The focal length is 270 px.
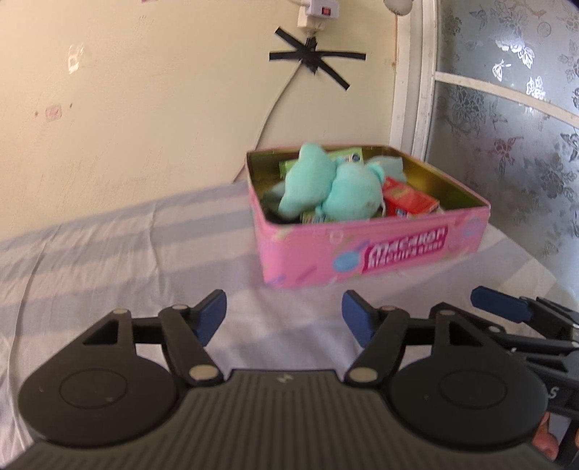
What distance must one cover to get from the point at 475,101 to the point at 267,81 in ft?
1.484

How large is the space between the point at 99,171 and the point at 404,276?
540 millimetres

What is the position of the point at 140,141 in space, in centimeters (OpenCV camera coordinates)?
(-26.6, -17.2, 43.5)

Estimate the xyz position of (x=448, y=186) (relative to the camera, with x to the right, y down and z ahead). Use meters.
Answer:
(0.260, -0.073, 0.361)

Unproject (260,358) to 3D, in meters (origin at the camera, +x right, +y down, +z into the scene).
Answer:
(-0.019, 0.105, 0.210)

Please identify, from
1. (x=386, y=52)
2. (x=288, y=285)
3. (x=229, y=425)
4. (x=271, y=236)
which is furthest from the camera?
(x=386, y=52)

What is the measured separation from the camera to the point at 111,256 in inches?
12.84

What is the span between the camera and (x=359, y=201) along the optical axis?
0.274m

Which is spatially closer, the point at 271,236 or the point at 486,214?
the point at 271,236

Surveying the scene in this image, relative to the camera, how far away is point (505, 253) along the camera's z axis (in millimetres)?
311

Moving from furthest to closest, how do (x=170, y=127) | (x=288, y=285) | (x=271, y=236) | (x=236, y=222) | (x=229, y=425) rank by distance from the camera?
(x=170, y=127)
(x=236, y=222)
(x=288, y=285)
(x=271, y=236)
(x=229, y=425)

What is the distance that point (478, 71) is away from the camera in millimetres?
385

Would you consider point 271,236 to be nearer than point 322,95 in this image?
Yes

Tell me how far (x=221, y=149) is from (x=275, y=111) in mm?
134

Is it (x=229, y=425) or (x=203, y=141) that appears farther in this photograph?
(x=203, y=141)

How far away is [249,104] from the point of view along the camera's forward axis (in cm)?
48.1

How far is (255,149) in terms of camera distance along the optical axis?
1.747 ft

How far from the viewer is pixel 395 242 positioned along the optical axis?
0.899 feet

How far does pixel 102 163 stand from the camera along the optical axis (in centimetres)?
42.2

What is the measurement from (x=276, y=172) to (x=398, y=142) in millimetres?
350

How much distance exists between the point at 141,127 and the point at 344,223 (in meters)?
0.405

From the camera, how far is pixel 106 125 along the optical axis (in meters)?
0.391

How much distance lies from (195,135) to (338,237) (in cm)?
36.2
